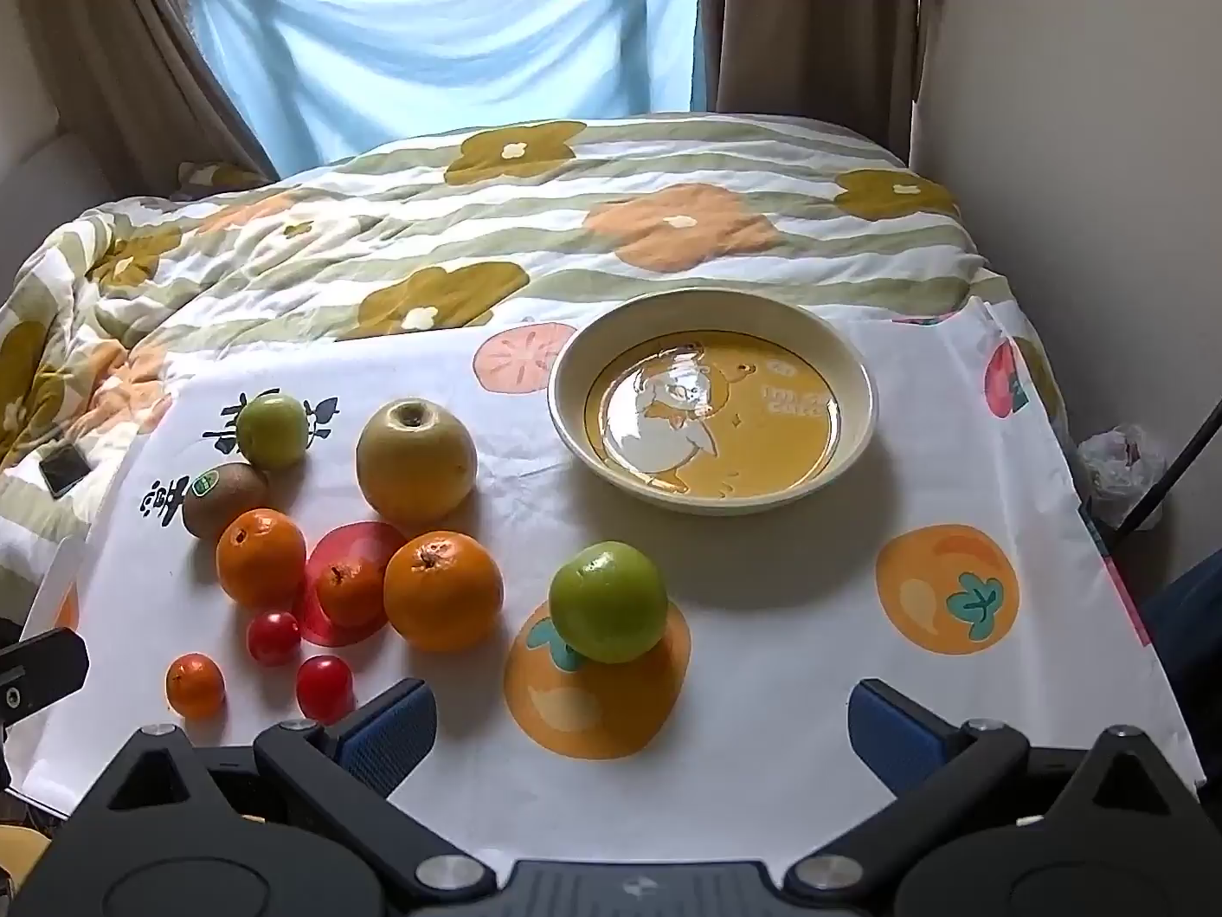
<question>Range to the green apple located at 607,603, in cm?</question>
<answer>I'd estimate 28 centimeters.</answer>
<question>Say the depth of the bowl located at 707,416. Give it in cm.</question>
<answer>39 centimeters, roughly.</answer>
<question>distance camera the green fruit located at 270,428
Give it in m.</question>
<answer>It's roughly 0.37 meters from the lens.</answer>
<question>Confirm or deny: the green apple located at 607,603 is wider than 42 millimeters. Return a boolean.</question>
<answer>True</answer>
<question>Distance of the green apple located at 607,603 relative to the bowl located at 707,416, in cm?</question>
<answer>Approximately 16 centimeters.</answer>
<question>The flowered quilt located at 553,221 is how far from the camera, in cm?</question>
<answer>Its depth is about 91 centimeters.</answer>
